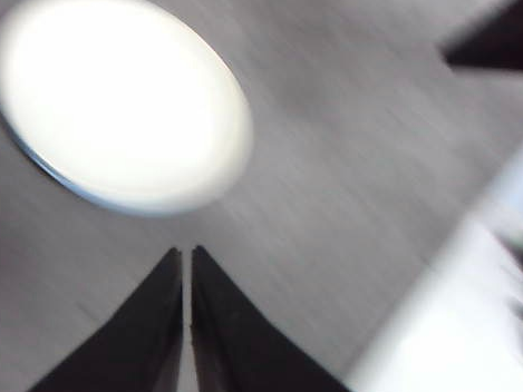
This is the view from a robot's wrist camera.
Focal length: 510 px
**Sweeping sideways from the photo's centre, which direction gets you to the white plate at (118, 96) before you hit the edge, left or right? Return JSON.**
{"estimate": "left"}

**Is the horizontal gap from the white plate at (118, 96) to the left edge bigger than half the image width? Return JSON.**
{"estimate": "no"}

